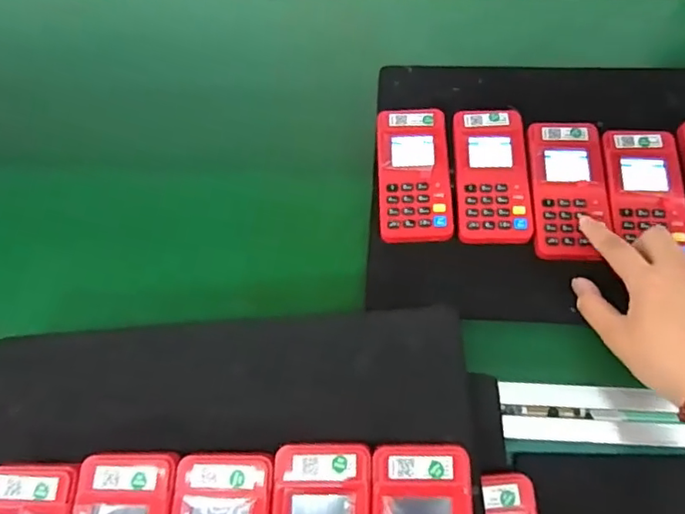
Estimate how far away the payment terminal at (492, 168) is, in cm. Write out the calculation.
Edge pixels: (489, 110), (495, 244)
Real size ≈ 11.9 cm
Apparent size = √((495 − 489)² + (244 − 110)²) = 134 px
Focal length ≈ 550 px
Distance from the camera = focal length × real size ÷ apparent size = 550 × 11.9 ÷ 134 = 48.8 cm
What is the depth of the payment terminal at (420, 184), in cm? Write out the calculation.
Edge pixels: (409, 109), (417, 243)
Real size ≈ 11.9 cm
Apparent size = √((417 − 409)² + (243 − 109)²) = 134 px
Distance from the camera = focal length × real size ÷ apparent size = 550 × 11.9 ÷ 134 = 48.8 cm
